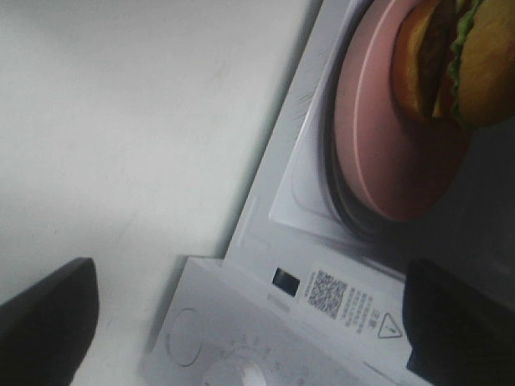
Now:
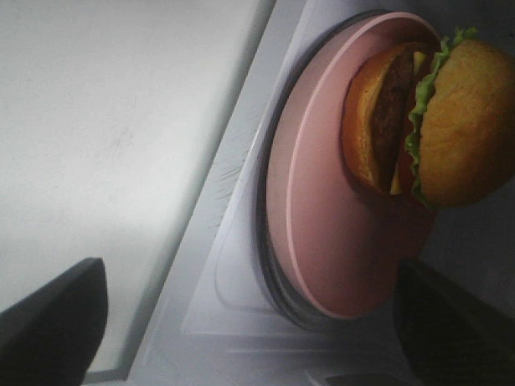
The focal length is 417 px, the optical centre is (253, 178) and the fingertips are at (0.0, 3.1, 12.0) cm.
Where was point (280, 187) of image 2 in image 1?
[348, 102]
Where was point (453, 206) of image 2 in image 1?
[484, 123]
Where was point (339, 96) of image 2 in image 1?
[391, 39]
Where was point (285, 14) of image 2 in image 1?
out of view
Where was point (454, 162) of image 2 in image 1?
[487, 82]
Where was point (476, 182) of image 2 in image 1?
[504, 99]
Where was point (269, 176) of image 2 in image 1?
[338, 96]
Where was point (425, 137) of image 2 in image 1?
[464, 62]
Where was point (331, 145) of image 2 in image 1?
[383, 80]
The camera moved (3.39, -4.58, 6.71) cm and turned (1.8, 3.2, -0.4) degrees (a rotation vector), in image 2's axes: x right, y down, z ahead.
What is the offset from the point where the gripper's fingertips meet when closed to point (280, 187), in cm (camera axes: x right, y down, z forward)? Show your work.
In image 1: (348, 102)
Lens distortion: small
Without the rotation = (348, 102) rotated by (-1.8, -3.2, 0.4) degrees = (324, 117)
Shift in y = 117 − 187 = -70 px
Pixels from centre = 117 − 178 = -61 px
Depth = (focal length × move down − pixels from centre × move ahead) / shift = (417 × (-4.58) − (-61) × 6.71) / (-70) = (-1909.86 − (-409.31)) / (-70) = -1500.55 / (-70) = 21.4 cm
Right of the camera = (x − centre x) × depth / focal length = (280 − 253) × 21.4 / 417 = 1.4 cm
Down from the camera = (y − centre y) × depth / focal length = (187 − 178) × 21.4 / 417 = 0.5 cm
From the fingertips = (right, down, depth) − fingertips = (1.4, 0.5, 21.4) − (0.0, 3.1, 12.0) = (1.4, -2.6, 9.4) cm
Between the fingers? no
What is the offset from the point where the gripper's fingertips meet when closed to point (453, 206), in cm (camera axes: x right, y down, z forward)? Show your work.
In image 1: (484, 123)
Lens distortion: small
Without the rotation = (484, 123) rotated by (-1.8, -3.2, 0.4) degrees = (454, 139)
Shift in y = 139 − 206 = -67 px
Pixels from centre = 139 − 178 = -39 px
Depth = (focal length × move down − pixels from centre × move ahead) / shift = (417 × (-4.58) − (-39) × 6.71) / (-67) = (-1909.86 − (-261.69)) / (-67) = -1648.17 / (-67) = 24.6 cm
Right of the camera = (x − centre x) × depth / focal length = (453 − 253) × 24.6 / 417 = 11.8 cm
Down from the camera = (y − centre y) × depth / focal length = (206 − 178) × 24.6 / 417 = 1.7 cm
From the fingertips = (right, down, depth) − fingertips = (11.8, 1.7, 24.6) − (0.0, 3.1, 12.0) = (11.8, -1.4, 12.6) cm
Between the fingers? no
